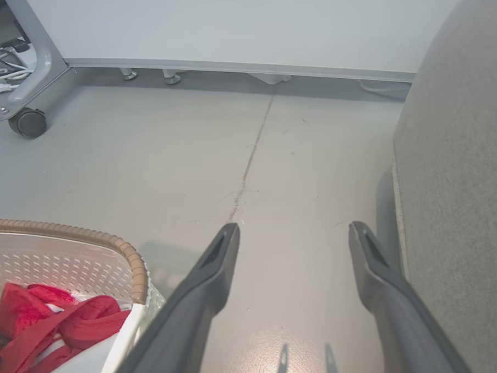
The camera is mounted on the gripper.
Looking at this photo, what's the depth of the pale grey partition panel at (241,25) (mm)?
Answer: Roughly 496mm
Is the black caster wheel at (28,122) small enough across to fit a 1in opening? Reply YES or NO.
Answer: NO
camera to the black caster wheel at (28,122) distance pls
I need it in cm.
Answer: Roughly 51.6cm
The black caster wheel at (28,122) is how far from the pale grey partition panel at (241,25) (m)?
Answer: Roughly 0.459m
